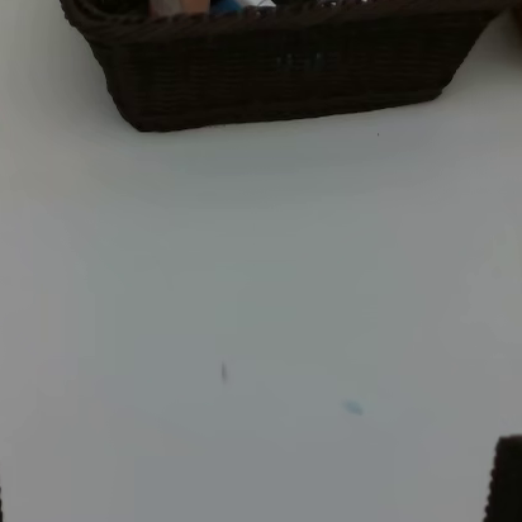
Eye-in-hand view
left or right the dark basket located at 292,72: Right
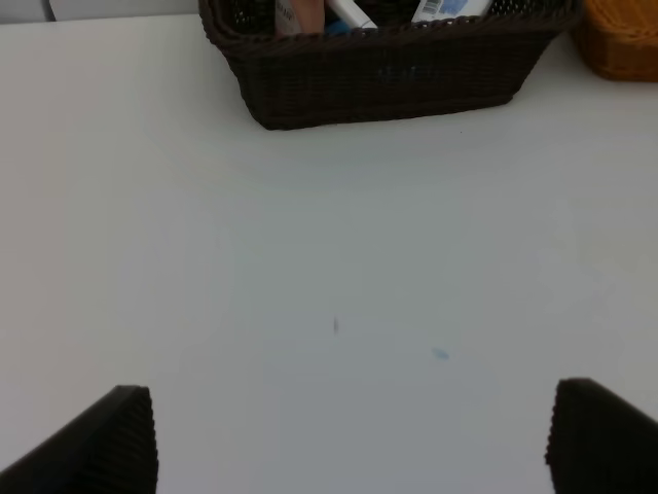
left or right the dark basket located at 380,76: Right
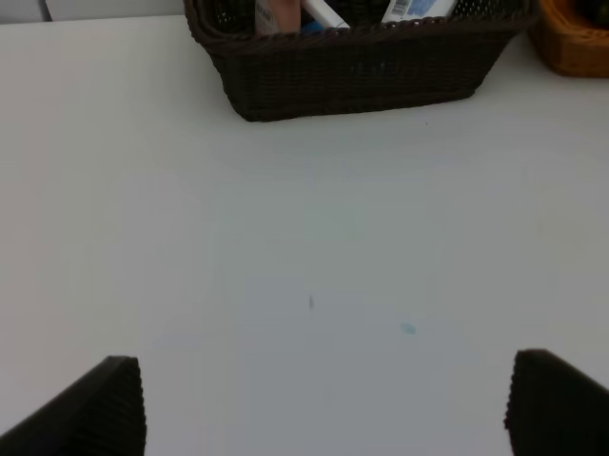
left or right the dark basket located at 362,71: Right
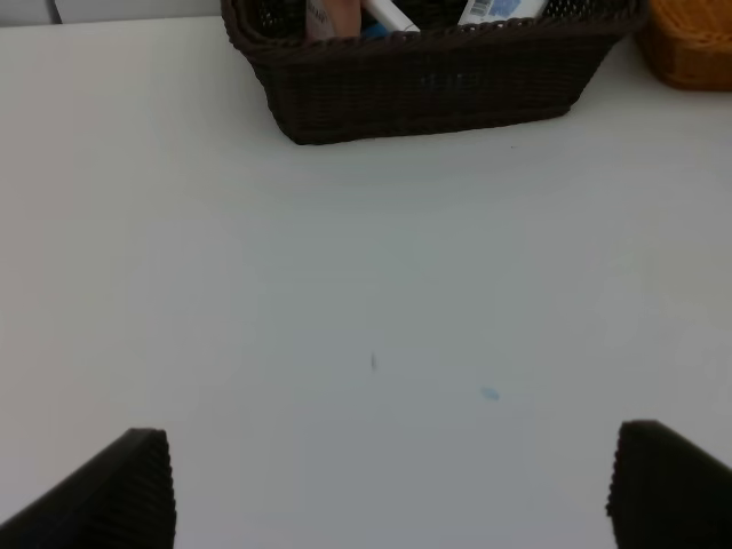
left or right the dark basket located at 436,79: Right
